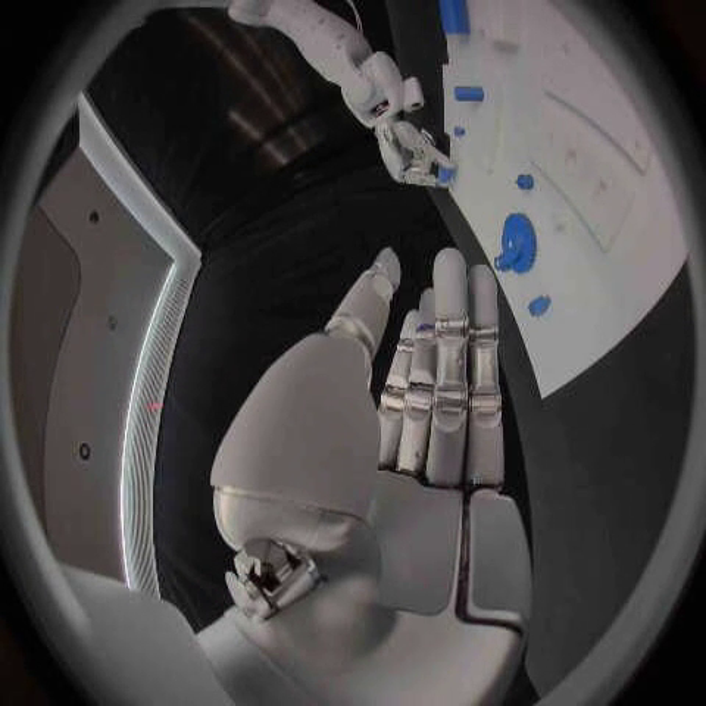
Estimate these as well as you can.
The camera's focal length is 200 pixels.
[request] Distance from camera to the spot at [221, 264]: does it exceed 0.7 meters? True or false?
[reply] true
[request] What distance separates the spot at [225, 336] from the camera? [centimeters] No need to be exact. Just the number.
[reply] 86
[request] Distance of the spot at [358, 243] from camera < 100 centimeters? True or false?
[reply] true
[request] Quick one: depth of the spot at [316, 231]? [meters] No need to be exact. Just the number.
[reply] 0.90
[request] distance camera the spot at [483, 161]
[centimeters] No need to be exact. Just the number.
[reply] 19
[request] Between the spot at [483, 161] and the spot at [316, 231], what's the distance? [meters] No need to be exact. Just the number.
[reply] 0.84
